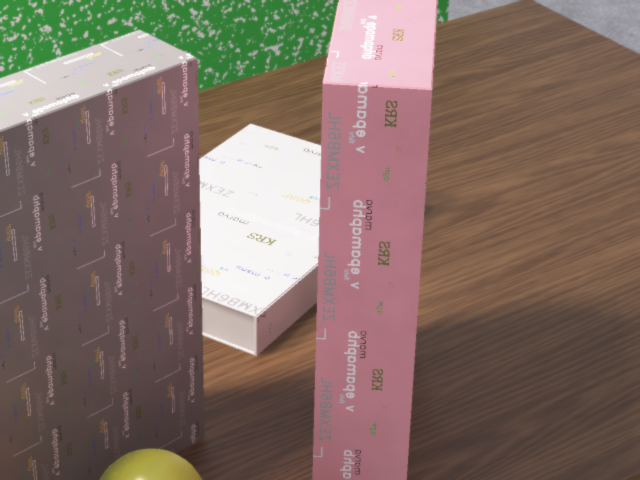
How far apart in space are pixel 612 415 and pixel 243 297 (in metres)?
0.264

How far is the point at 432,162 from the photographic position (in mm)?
1364

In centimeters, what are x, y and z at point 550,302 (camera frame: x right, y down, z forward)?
(16.9, 4.6, 118.6)

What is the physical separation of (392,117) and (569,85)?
0.720m

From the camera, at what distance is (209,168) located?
50.34 inches

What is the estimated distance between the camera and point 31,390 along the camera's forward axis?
2.992 feet

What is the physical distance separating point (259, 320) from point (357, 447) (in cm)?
20.9

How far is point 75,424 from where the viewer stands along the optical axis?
94.9 cm

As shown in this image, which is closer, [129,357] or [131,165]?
[131,165]

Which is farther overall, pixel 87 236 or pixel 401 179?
pixel 87 236

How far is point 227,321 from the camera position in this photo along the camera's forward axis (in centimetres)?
112.3

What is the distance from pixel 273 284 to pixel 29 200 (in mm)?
313

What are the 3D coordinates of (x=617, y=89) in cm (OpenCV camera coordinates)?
(27.5, -13.9, 149.2)

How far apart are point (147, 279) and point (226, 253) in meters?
0.230

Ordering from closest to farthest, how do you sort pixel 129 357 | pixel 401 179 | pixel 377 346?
pixel 401 179 → pixel 377 346 → pixel 129 357

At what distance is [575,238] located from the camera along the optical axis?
1.264 meters

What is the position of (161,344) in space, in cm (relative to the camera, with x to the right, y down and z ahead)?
(-9.6, 6.3, 97.6)

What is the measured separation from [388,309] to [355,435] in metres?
0.089

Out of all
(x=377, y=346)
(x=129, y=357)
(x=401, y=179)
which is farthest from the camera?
(x=129, y=357)

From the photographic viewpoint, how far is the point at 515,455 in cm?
103.4

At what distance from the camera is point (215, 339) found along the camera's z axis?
3.724ft

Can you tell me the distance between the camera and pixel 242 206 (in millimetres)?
1229

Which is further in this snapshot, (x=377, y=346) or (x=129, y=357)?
(x=129, y=357)
